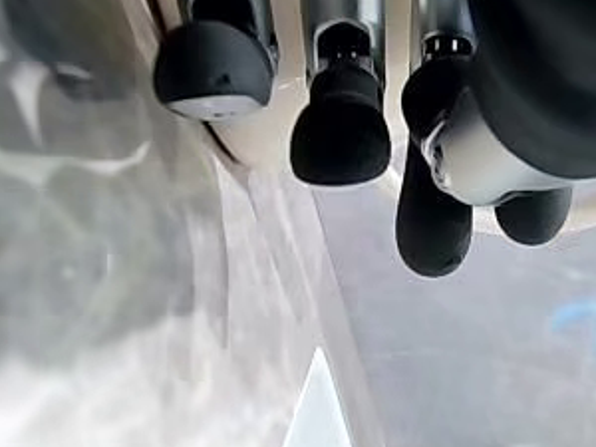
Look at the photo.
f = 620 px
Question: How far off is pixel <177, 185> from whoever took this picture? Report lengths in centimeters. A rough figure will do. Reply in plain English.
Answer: Pixel <177, 185> has a depth from the camera of 13 cm.

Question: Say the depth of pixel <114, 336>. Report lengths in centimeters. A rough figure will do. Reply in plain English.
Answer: The distance between the lens and pixel <114, 336> is 9 cm.

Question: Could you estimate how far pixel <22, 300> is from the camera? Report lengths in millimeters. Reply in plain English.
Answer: The z-distance from the camera to pixel <22, 300> is 76 mm.

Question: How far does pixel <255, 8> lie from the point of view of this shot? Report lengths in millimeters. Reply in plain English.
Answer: The distance from the camera to pixel <255, 8> is 124 mm.

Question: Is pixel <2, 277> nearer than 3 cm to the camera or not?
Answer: no

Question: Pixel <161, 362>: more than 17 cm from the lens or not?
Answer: no

